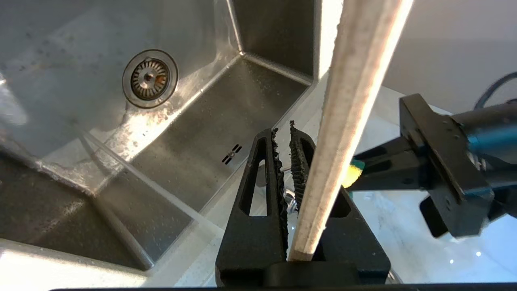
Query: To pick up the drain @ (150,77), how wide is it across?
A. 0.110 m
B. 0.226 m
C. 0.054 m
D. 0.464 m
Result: A
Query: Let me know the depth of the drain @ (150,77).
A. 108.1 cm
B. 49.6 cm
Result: B
